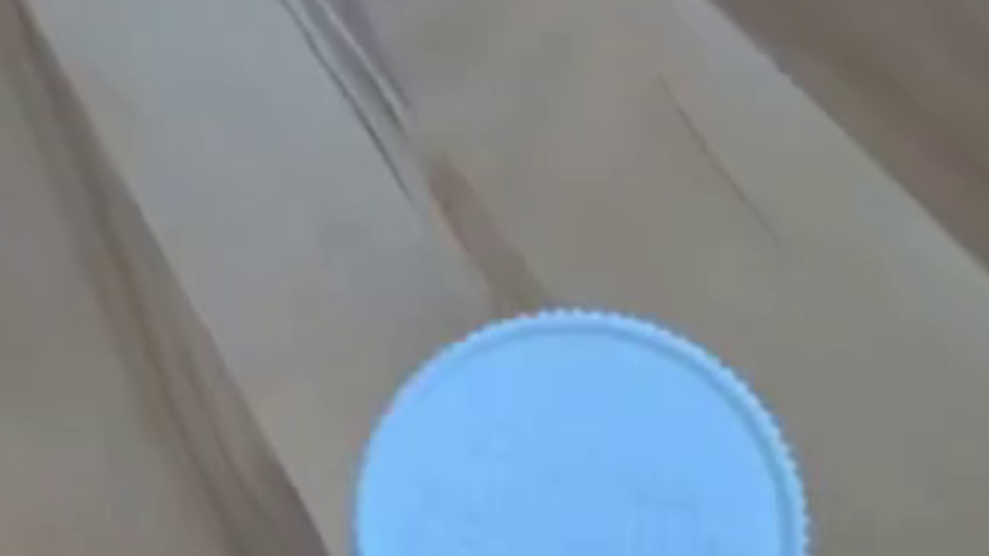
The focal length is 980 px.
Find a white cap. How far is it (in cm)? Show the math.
Pixel: (584, 524)
Endpoints: (357, 512), (806, 552)
Apparent span = √((806 − 357)² + (552 − 512)²) = 451 px
True span ≈ 2.8 cm
Depth = focal length × true span ÷ apparent span = 980 × 2.8 ÷ 451 = 6.1 cm
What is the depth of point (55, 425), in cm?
15.2
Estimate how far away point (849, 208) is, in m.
0.128
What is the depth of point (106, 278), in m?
0.158
